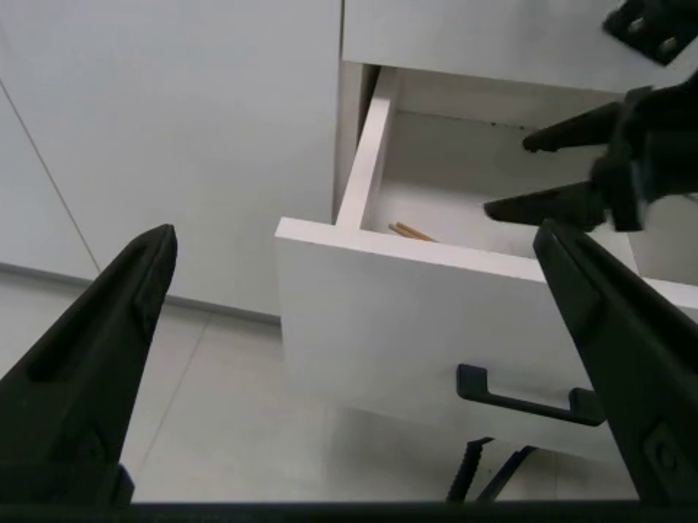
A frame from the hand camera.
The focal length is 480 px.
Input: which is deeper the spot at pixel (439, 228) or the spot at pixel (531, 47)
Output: The spot at pixel (439, 228)
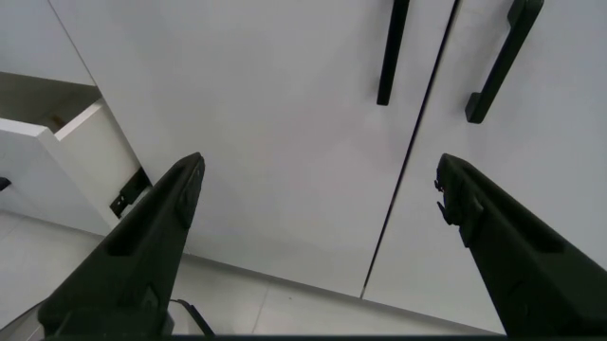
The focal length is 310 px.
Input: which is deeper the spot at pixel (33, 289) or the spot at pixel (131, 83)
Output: The spot at pixel (33, 289)
